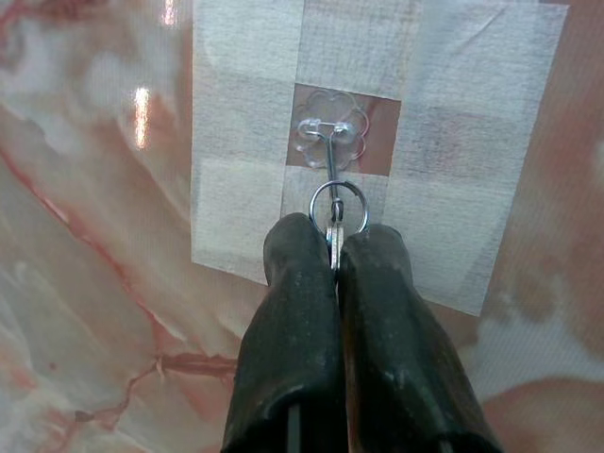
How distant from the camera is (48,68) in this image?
0.12m

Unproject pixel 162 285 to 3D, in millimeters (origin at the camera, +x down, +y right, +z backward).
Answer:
(23, -54, -145)

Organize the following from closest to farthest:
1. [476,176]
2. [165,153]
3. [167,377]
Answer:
[476,176] → [165,153] → [167,377]

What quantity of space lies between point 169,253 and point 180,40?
0.07m

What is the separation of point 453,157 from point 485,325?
0.05 m

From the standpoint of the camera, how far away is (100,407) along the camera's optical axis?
18.7 cm

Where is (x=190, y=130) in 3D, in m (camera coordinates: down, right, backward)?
(-0.029, -0.035, -0.117)

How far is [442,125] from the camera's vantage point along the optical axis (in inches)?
3.83

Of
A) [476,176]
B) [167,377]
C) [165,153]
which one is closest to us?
[476,176]

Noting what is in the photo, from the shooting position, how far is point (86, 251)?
150 millimetres

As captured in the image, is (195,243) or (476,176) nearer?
(476,176)

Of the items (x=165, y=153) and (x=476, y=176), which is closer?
(x=476, y=176)

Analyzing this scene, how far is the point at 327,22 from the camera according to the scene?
0.10 m

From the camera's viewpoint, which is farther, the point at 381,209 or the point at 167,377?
the point at 167,377

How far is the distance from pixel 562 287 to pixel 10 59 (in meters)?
0.19

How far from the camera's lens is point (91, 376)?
17.9 cm

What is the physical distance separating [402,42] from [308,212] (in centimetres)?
5.2

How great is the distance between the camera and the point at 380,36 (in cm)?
9.4

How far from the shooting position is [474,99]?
93 mm

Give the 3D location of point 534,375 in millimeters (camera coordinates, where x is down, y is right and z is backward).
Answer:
(46, 70, -115)

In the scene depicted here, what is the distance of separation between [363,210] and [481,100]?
0.04m

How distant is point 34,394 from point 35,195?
0.393 feet

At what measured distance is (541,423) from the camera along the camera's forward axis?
121 millimetres
